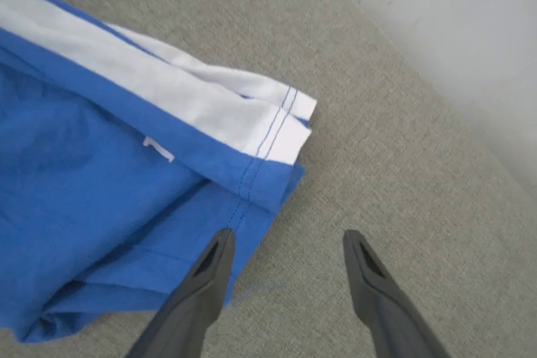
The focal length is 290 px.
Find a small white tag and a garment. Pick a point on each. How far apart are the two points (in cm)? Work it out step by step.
Small white tag: at (149, 141), depth ~ 14.3 cm
Garment: at (107, 149), depth ~ 14.0 cm
Offset in the image plane ~ 2.0 cm
Depth offset = 14.3 - 14.0 = 0.3 cm
Distance = sqrt(offset in the image plane**2 + depth offset**2) = sqrt(2.0**2 + 0.3**2) = 2.0 cm
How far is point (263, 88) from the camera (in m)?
0.17
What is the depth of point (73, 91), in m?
0.14
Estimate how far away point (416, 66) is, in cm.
33.6
